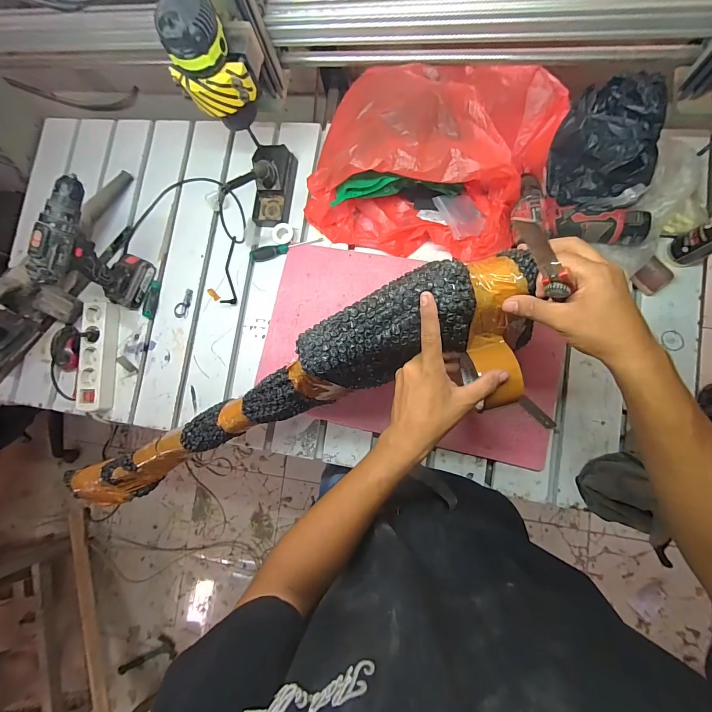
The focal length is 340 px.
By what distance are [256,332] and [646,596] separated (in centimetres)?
157.8

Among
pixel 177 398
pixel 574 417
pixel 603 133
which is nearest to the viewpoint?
pixel 603 133

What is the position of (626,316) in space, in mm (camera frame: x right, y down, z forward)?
(250, -37, 315)

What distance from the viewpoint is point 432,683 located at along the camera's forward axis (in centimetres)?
20.8

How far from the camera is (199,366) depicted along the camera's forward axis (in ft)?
2.333

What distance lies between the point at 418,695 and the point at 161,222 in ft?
2.923

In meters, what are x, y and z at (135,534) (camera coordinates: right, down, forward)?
(-0.973, 0.787, 1.501)

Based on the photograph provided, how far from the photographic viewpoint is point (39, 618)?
1.414 metres

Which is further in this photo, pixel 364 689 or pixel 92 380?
pixel 92 380

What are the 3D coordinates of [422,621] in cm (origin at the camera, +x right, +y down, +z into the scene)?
(4.9, 19.5, 25.0)

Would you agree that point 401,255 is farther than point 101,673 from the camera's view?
No

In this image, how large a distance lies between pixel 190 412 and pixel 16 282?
16.24 inches

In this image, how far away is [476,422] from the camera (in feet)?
1.986

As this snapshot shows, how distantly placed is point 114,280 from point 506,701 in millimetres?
837

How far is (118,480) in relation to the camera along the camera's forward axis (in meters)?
0.573

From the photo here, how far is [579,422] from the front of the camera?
59.1cm

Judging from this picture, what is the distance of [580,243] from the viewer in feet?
1.119

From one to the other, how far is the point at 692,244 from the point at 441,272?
0.478 metres

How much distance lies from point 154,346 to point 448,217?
650mm

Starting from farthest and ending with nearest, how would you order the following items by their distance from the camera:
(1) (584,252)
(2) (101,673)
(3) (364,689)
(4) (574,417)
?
(2) (101,673) → (4) (574,417) → (1) (584,252) → (3) (364,689)

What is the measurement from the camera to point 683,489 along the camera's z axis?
317mm

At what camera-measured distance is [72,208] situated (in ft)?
1.839
